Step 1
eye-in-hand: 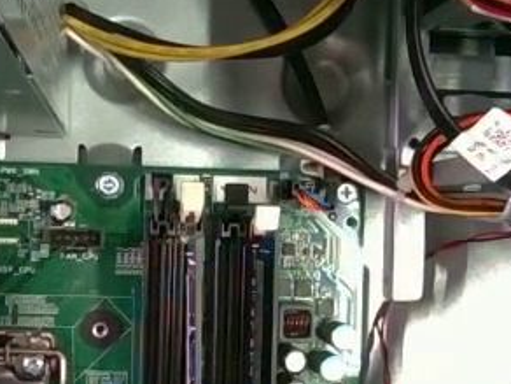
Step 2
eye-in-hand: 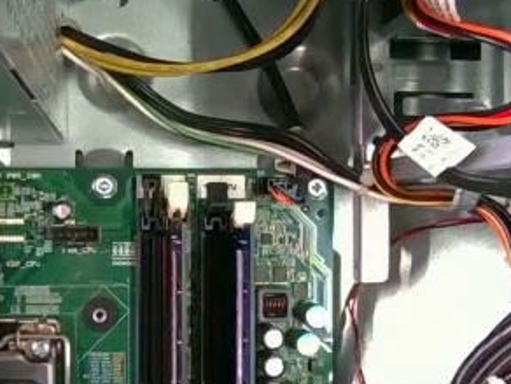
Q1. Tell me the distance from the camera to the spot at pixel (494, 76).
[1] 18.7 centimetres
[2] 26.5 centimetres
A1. 2

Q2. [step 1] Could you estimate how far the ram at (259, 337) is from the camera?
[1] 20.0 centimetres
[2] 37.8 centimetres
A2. 1

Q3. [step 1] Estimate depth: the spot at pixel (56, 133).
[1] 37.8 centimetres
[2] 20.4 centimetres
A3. 2

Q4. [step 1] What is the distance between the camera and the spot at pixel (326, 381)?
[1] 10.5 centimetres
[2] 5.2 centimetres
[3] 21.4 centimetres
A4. 3

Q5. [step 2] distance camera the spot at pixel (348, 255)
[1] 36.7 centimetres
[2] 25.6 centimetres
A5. 2

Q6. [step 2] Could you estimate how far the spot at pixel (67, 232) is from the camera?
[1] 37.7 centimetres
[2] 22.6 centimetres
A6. 2

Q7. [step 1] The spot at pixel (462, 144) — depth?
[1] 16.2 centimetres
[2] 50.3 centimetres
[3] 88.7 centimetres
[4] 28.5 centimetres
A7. 1

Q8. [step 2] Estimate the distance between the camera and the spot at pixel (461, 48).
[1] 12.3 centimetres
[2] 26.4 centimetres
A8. 2

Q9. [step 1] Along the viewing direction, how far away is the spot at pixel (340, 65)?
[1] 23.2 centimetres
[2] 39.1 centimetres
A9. 1

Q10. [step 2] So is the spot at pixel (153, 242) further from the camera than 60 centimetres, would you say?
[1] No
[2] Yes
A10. 1

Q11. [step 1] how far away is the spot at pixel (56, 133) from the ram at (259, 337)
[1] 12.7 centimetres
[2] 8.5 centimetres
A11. 2

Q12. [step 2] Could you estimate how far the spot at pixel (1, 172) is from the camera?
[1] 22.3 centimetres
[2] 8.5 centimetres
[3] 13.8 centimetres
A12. 1

